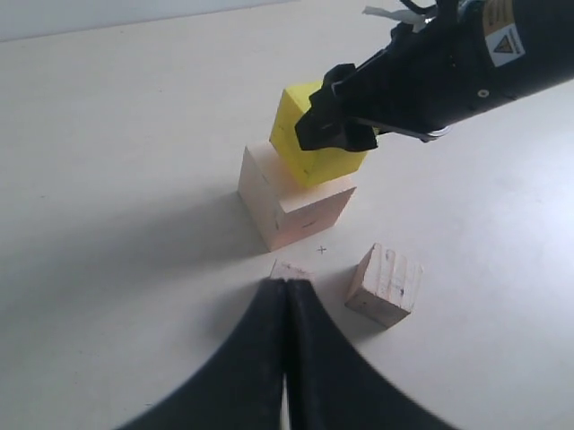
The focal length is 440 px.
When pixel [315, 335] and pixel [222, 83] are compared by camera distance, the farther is pixel [222, 83].
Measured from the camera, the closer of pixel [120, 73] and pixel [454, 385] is pixel [454, 385].
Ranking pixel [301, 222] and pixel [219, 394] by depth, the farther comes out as pixel [301, 222].
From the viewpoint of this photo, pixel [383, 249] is 414 mm away.
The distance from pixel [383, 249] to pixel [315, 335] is 339 mm.
